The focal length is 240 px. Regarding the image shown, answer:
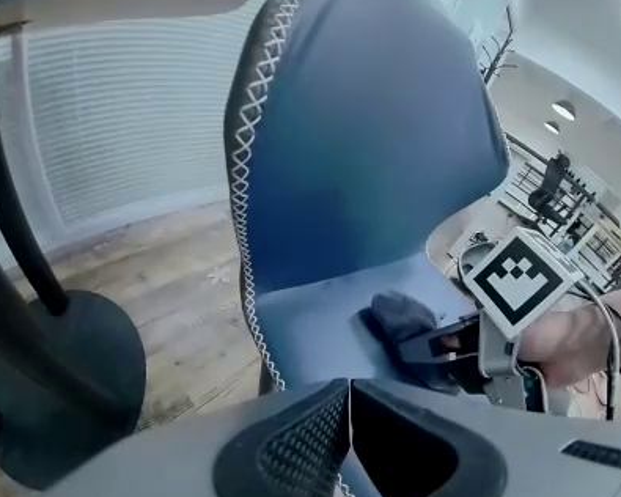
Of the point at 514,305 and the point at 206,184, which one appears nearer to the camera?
the point at 514,305

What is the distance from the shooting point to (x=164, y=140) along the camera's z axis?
809 mm

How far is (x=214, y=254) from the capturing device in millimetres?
875

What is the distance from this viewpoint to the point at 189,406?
482mm

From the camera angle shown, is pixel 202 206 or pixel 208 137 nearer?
pixel 208 137

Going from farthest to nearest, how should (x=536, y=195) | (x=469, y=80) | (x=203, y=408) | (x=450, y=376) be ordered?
(x=536, y=195)
(x=203, y=408)
(x=469, y=80)
(x=450, y=376)

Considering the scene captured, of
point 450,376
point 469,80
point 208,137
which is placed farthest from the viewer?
point 208,137

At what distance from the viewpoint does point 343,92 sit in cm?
16.8

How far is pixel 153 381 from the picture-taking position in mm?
499

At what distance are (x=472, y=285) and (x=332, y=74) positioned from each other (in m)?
0.202

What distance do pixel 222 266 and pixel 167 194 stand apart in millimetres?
429

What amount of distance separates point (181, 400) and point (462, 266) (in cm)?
135.3

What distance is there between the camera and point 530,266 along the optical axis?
13.7 centimetres

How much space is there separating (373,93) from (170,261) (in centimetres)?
83.4

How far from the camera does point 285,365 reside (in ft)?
0.754

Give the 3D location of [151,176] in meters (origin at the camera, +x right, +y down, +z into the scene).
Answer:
(-0.627, -0.284, 0.857)

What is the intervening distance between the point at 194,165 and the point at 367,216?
93.2cm

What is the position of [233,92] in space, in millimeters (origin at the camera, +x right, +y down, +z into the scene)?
(-38, -74, 102)

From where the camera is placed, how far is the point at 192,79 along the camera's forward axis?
28.45 inches

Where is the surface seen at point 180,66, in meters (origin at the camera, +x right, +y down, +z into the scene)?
(-0.452, -0.609, 0.664)

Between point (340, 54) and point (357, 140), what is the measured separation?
0.243 feet

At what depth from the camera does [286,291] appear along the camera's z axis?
29.5cm
